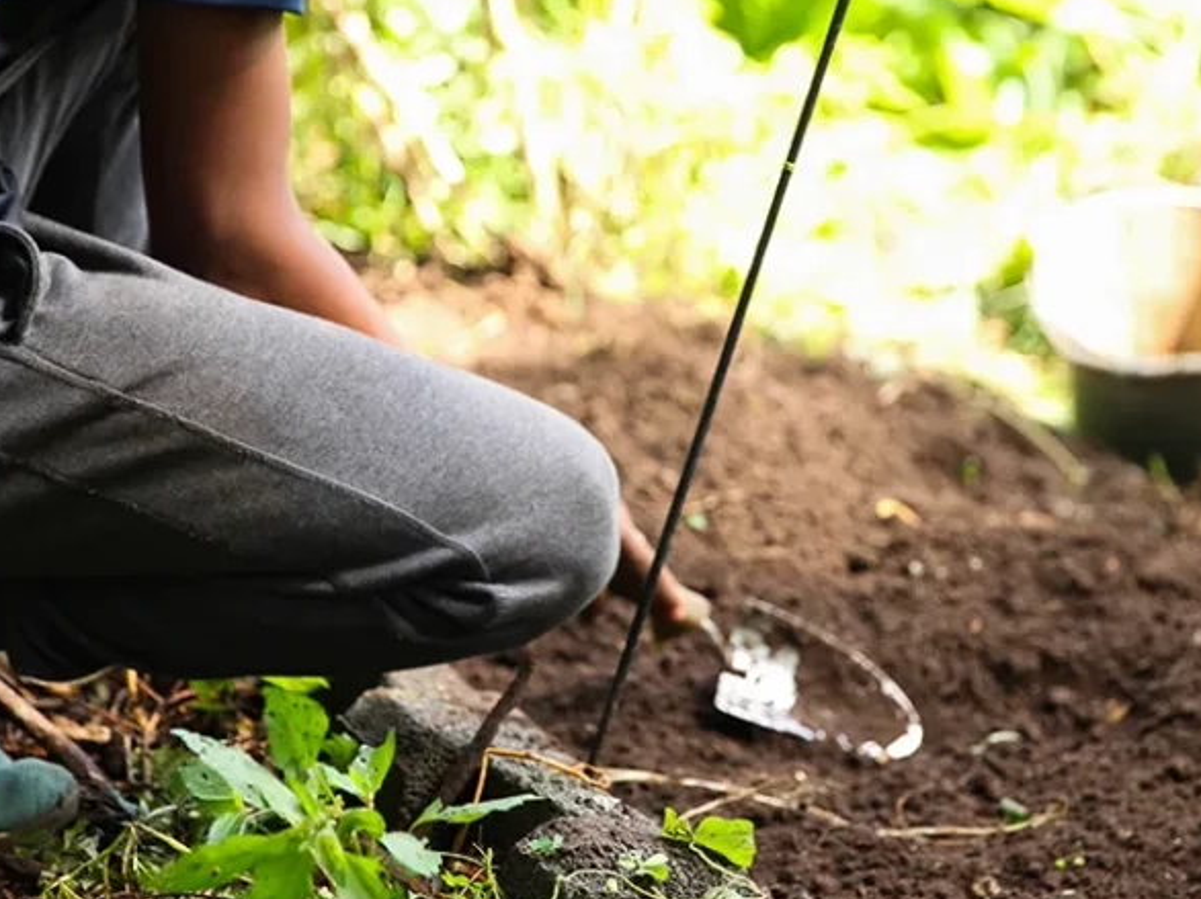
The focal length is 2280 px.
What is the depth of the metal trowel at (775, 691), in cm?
274.8
